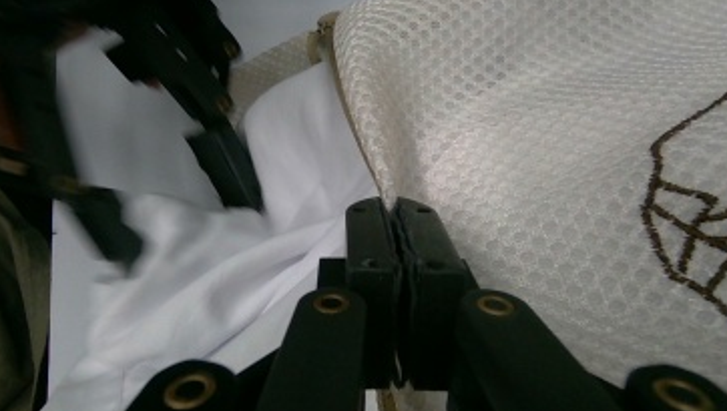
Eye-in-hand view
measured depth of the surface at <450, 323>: 8 centimeters
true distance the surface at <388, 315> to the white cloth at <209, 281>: 12 centimeters
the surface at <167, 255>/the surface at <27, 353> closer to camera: The surface at <167, 255>
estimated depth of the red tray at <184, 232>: Red tray not visible
